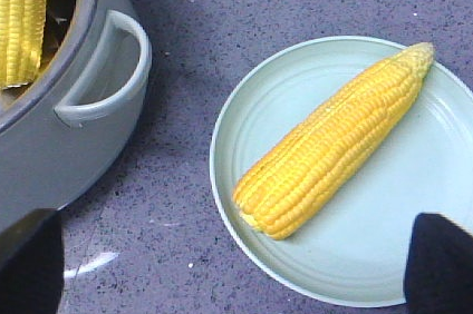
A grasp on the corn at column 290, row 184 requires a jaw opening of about 0.046 meters.
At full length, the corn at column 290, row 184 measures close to 0.179 meters.
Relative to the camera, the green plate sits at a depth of 0.390 meters.
